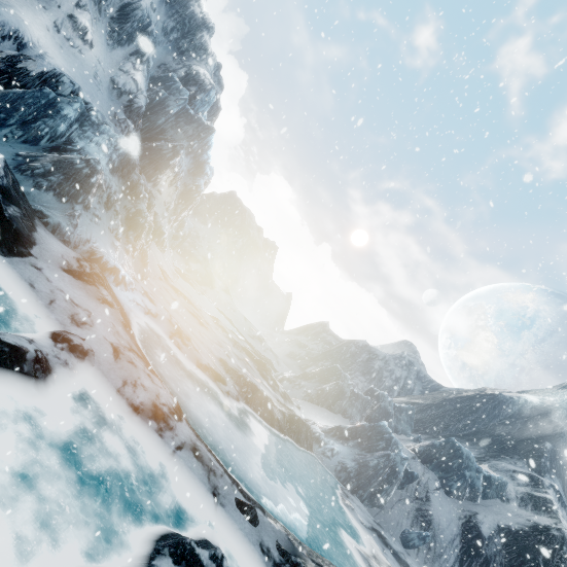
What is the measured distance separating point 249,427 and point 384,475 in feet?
57.8

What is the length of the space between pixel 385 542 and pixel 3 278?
79.0 feet

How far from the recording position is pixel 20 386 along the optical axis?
558cm

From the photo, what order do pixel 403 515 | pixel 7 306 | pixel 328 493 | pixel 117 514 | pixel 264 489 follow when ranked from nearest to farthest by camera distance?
pixel 117 514
pixel 7 306
pixel 264 489
pixel 328 493
pixel 403 515

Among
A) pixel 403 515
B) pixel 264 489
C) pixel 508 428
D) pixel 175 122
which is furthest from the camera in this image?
pixel 508 428

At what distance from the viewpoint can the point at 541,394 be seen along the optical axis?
55.5 m

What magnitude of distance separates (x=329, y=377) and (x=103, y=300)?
38375mm

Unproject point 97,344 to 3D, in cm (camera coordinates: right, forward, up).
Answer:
(-498, 860, -161)

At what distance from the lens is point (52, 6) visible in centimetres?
2093

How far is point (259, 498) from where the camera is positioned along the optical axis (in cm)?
1131

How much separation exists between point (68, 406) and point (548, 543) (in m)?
37.8

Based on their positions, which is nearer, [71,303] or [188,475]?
[188,475]

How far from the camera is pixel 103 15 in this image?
83.9ft

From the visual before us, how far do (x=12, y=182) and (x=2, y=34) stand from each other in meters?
11.6

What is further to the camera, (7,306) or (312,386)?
(312,386)

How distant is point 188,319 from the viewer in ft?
77.1

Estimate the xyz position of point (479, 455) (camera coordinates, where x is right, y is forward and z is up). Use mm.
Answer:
(23667, 41947, -20869)

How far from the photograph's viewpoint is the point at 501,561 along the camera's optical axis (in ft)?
87.3

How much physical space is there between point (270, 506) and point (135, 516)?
694 cm

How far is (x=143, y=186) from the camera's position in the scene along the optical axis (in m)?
19.5

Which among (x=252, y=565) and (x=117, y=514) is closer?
(x=117, y=514)

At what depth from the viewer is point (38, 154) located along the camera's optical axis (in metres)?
13.7

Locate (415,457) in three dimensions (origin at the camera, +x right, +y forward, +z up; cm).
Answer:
(1269, 3322, -1687)
